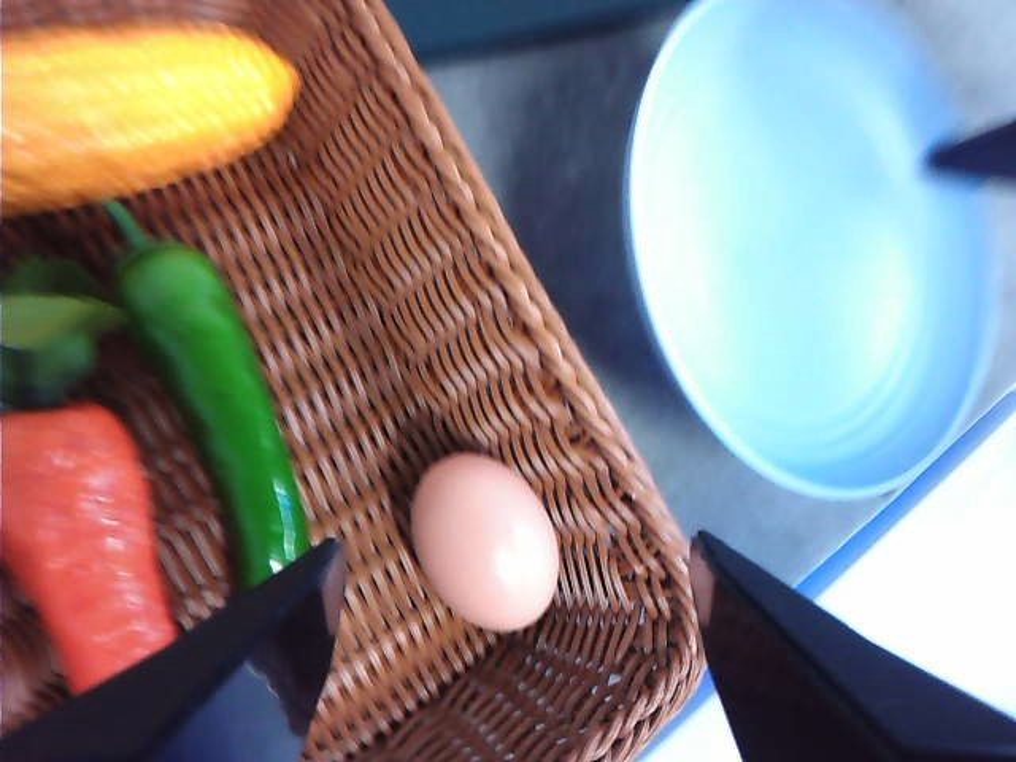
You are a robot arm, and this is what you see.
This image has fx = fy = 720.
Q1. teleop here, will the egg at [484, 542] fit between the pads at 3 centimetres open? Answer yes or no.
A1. No.

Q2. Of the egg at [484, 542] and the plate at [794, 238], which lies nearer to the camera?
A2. The egg.

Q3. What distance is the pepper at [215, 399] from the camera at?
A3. 20.9 centimetres.

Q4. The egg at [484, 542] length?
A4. 6.0 centimetres.

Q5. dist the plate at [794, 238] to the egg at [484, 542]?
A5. 24.5 centimetres.

